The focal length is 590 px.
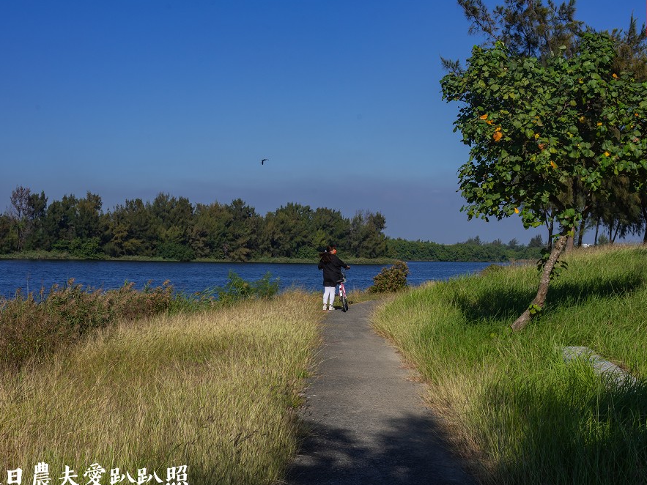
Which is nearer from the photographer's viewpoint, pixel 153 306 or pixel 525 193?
pixel 525 193

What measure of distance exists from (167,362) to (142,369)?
0.66 metres

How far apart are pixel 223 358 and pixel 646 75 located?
72.4ft

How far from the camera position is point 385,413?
22.3ft

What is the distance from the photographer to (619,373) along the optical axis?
6.61m

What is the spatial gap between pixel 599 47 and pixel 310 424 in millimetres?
7287

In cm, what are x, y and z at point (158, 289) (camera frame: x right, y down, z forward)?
(-462, 133, 1661)

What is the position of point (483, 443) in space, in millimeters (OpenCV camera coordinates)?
(1481, 1864, 5420)

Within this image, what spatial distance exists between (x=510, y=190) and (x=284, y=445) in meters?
5.55

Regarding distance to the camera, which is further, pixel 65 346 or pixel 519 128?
pixel 65 346

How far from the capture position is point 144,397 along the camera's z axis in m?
6.61

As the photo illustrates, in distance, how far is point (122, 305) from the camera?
1433cm

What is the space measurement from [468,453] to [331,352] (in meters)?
5.31

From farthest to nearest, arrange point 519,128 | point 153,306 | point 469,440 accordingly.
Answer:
point 153,306, point 519,128, point 469,440

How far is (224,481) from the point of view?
4.41 meters

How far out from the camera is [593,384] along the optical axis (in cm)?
620

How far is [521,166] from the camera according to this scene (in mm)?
8836

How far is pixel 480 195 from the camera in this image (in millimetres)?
9144

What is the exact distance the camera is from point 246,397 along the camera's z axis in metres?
6.33

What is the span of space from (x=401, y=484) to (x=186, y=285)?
39.2m

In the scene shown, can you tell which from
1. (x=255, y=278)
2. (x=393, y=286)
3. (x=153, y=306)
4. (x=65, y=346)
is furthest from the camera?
(x=255, y=278)

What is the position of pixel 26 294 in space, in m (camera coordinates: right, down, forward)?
(-6.27, 1.09, 12.55)
